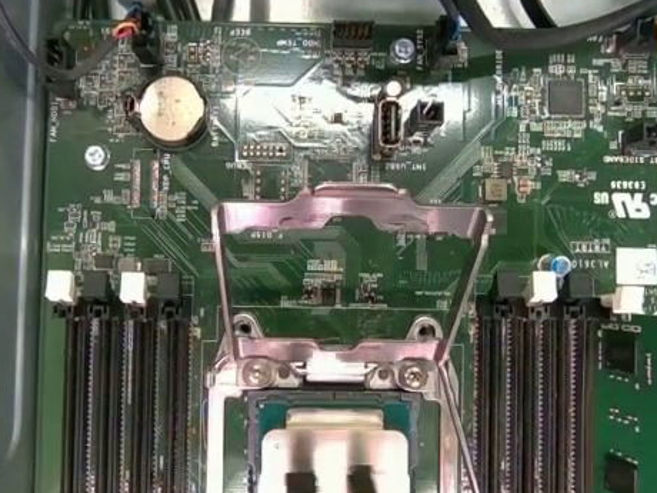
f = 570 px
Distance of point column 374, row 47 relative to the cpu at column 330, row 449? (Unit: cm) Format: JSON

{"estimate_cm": 12.3}

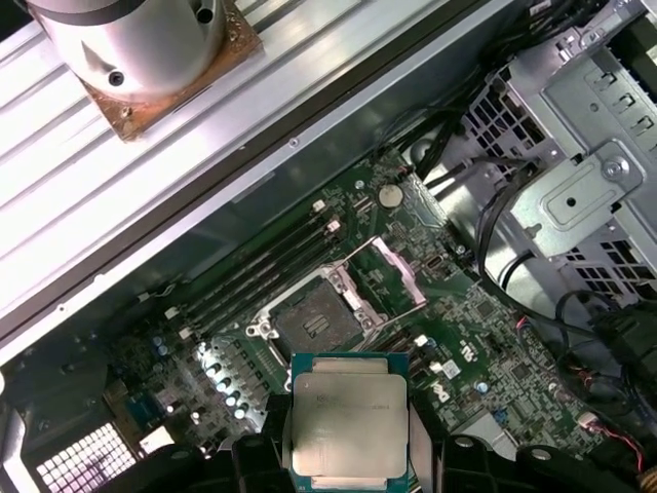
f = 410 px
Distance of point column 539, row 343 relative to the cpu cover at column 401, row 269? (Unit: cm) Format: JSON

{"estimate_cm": 14.8}

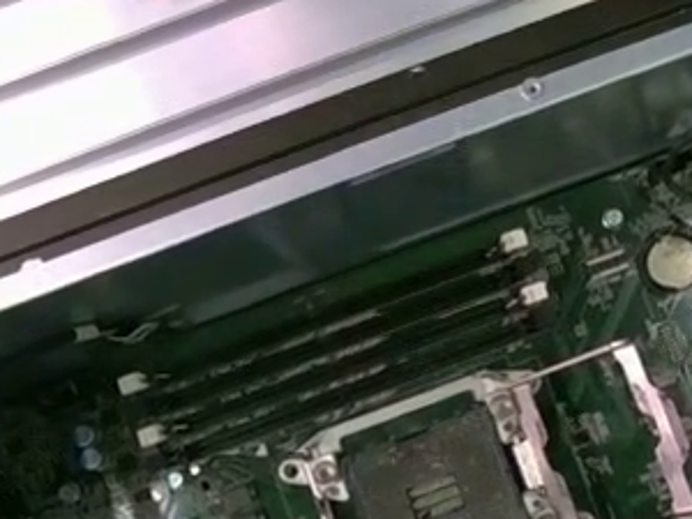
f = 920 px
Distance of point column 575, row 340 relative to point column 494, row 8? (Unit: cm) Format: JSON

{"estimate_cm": 14.1}

